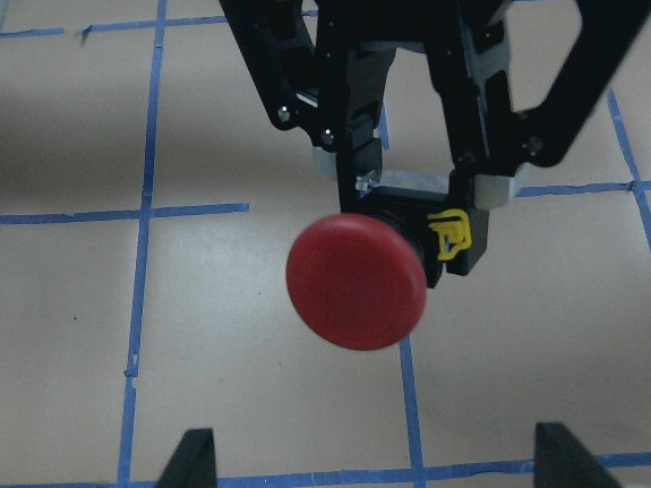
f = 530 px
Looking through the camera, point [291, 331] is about 46.9 cm away.
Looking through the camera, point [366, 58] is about 17.8 cm away.
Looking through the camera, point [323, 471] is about 42.5 cm away.
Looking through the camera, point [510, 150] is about 16.4 cm away.
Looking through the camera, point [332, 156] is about 19.6 cm away.
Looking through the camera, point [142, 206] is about 52.2 cm away.
